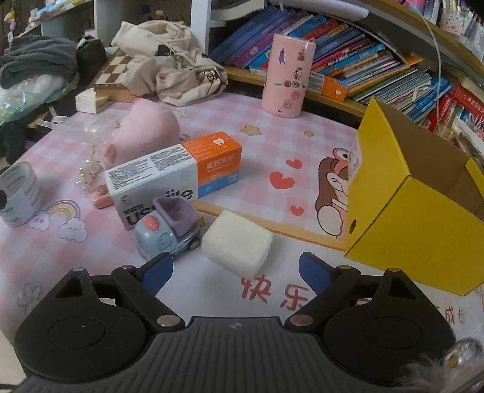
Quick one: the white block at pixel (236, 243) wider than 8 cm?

no

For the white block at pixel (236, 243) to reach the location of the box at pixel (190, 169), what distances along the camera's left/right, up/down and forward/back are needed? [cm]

left 4 cm / up 7 cm / forward 3 cm

